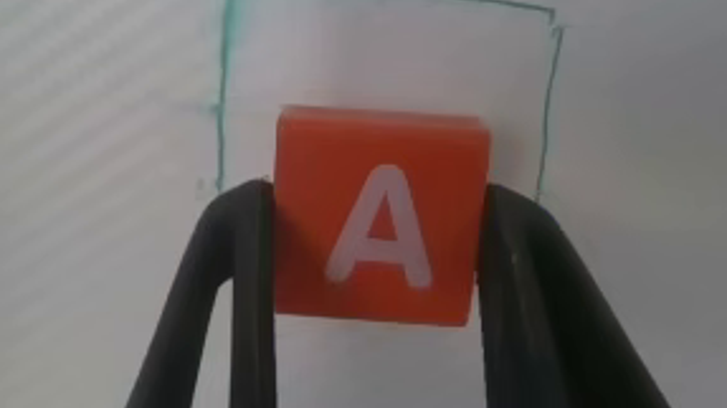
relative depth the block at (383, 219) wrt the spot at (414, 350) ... -45 millimeters
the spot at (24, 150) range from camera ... 147 millimeters
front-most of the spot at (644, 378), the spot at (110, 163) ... the spot at (644, 378)
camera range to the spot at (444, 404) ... 163 millimeters
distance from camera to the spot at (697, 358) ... 160 millimeters
